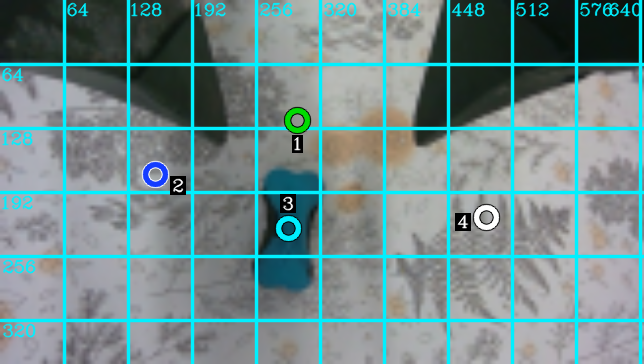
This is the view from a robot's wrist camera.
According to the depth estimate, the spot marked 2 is 0.213 m from the camera.
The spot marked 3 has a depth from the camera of 0.198 m.
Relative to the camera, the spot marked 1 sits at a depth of 0.235 m.
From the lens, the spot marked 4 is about 0.249 m away.
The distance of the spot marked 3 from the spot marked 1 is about 0.081 m.
